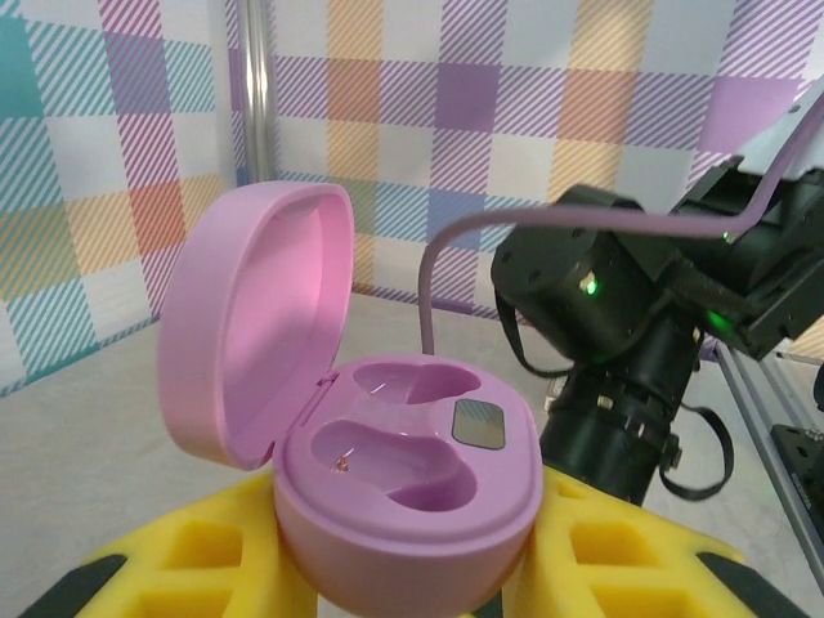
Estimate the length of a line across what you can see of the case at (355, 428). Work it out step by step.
Actual span ≈ 5.8 cm
Endpoints: (190, 235), (495, 590)
Span in the image = sqrt((495 - 190)^2 + (590 - 235)^2) = 468 px
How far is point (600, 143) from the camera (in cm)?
67.7
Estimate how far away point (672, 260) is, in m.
0.23
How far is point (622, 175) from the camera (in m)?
0.68
